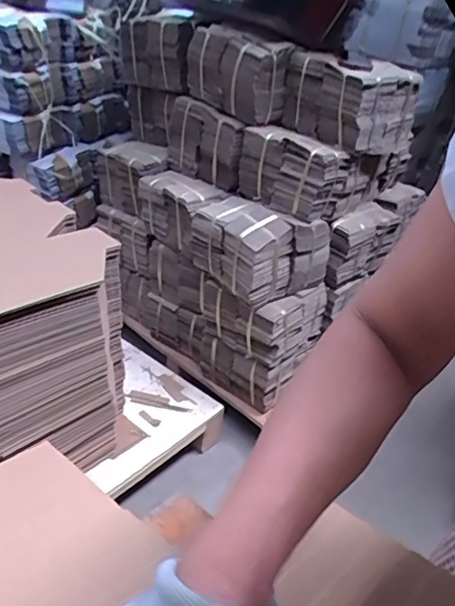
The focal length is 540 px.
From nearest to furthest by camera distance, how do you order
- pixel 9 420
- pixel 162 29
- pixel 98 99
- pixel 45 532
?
pixel 45 532 < pixel 9 420 < pixel 162 29 < pixel 98 99

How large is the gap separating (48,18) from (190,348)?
1.149 metres

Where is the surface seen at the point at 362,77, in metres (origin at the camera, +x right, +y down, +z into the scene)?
(0.318, -0.529, 1.322)

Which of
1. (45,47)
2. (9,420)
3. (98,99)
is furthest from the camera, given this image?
(98,99)

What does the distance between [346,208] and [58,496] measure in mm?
1206

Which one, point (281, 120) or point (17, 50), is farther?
point (17, 50)

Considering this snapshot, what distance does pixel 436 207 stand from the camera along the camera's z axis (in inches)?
14.04

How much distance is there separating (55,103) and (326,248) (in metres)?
1.065

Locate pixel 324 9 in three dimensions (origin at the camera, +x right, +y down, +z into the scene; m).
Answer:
(0.260, -0.779, 1.515)

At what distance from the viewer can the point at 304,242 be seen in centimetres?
138.5

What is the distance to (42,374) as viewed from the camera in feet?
3.301

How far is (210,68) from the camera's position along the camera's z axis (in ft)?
4.928

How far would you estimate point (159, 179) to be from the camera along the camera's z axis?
1.613 m

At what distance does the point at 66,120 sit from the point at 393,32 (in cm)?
112.8

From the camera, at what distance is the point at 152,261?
171.8cm

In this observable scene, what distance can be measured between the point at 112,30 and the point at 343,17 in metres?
0.838

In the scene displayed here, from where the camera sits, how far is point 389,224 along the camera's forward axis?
1584 mm

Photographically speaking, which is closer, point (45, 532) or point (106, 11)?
point (45, 532)

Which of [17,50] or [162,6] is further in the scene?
[162,6]

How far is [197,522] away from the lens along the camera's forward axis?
0.446 metres

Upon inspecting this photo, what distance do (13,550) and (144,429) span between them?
3.279 feet

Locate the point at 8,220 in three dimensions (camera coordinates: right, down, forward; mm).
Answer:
(-420, -156, 1073)

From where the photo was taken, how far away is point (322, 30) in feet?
5.025
